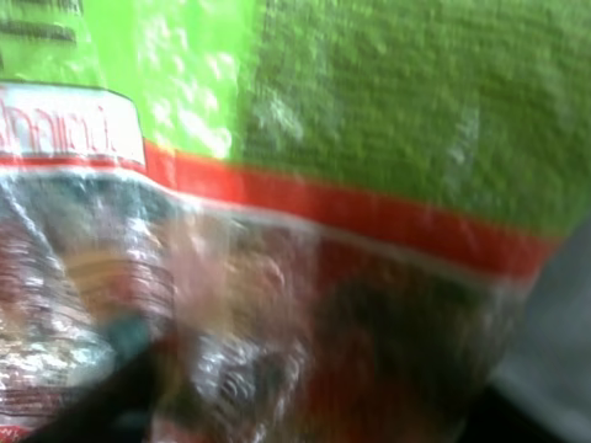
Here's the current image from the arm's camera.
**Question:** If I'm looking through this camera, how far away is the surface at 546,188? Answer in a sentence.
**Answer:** In camera coordinates, the surface at 546,188 has a depth of 109 mm.

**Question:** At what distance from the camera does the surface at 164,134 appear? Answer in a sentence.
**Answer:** The surface at 164,134 appears at a camera distance of 117 mm.

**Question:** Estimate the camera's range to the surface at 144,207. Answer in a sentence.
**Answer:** The distance from the camera to the surface at 144,207 is 124 mm.

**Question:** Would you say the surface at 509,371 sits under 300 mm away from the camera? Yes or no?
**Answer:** yes

